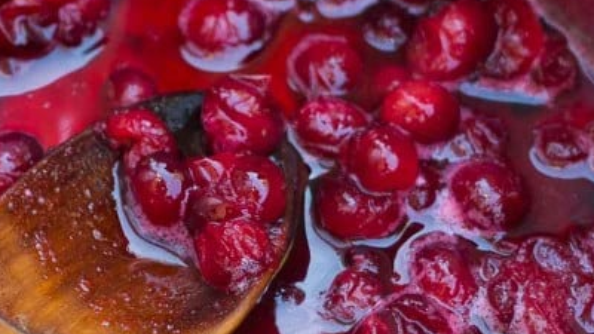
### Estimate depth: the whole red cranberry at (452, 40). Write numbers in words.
Sixteen inches

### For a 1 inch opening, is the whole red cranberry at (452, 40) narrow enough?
Yep

